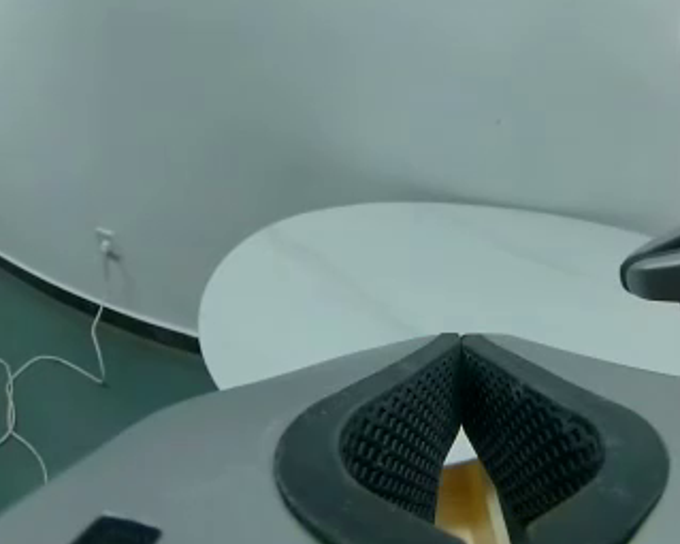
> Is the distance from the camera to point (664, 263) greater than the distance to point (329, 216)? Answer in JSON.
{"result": false}
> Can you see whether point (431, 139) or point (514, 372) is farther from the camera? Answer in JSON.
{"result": "point (431, 139)"}
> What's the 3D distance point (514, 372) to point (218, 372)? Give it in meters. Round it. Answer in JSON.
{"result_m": 0.34}
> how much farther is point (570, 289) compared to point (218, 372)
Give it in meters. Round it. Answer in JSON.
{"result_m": 0.11}
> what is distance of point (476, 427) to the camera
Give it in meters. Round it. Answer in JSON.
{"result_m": 0.10}
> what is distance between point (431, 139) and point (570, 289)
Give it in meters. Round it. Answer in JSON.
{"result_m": 0.47}
